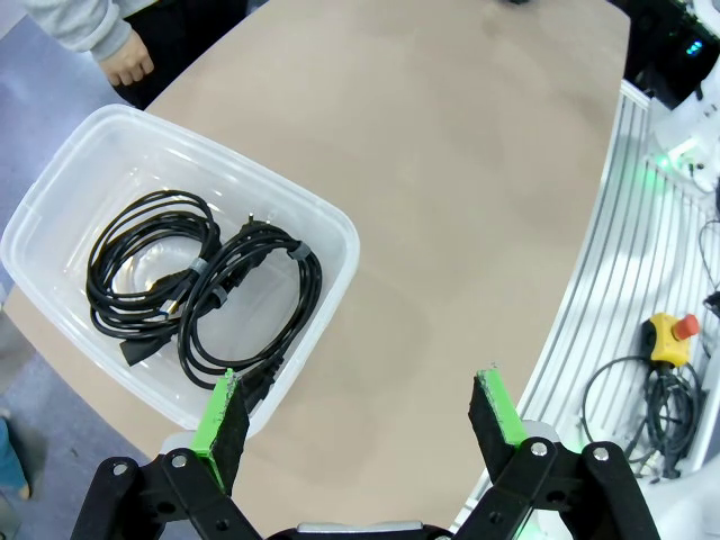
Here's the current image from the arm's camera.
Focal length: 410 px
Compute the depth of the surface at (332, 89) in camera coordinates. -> Roughly 510 mm from the viewpoint.
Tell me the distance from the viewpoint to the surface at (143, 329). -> Its depth is about 311 mm.
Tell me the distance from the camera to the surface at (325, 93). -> It's roughly 506 mm from the lens.
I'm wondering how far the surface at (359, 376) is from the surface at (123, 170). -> I'd say 364 mm.
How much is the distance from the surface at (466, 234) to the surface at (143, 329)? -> approx 353 mm
